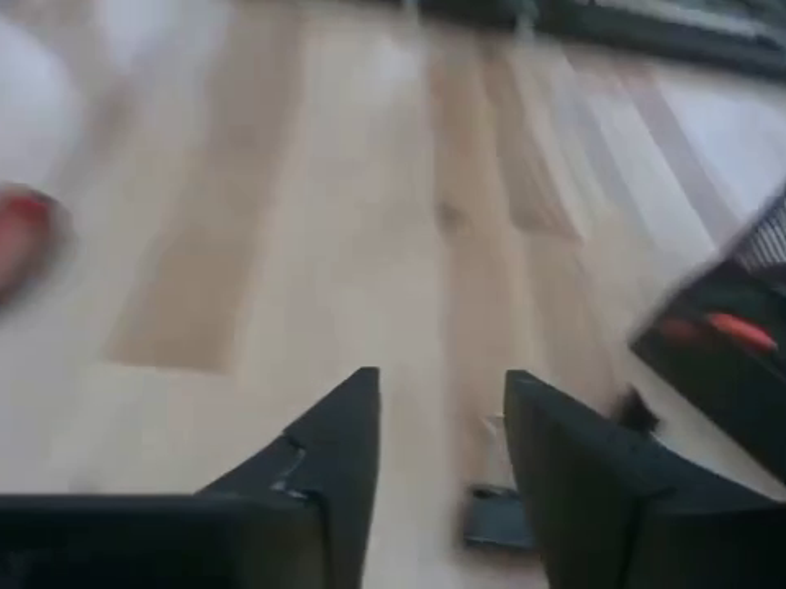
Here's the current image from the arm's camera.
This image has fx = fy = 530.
Question: Which way should I jog the tool to line it up with the small black binder clip located at 498,516, left or right?
Answer: right

Question: Along the approach direction, how far must the gripper still advance to reach the small black binder clip located at 498,516? I need it in mm.
Answer: 45 millimetres

Question: Should the arm shift up or down, in the image from its camera, to be aimed at the small black binder clip located at 498,516?
Answer: down

